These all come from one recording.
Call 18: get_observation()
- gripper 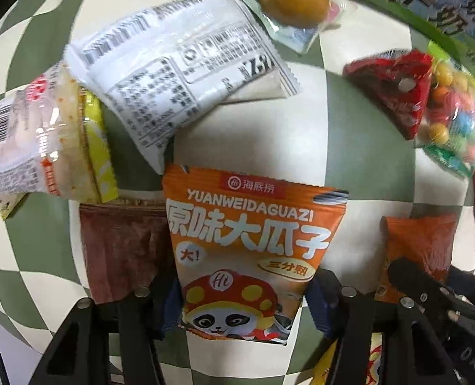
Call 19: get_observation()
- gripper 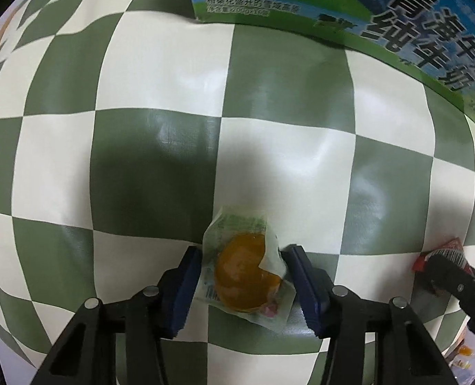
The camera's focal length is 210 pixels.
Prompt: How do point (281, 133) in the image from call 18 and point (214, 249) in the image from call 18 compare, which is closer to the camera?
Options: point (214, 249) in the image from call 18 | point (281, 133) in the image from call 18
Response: point (214, 249) in the image from call 18

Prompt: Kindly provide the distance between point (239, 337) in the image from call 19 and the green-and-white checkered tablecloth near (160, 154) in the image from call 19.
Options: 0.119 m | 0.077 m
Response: 0.119 m

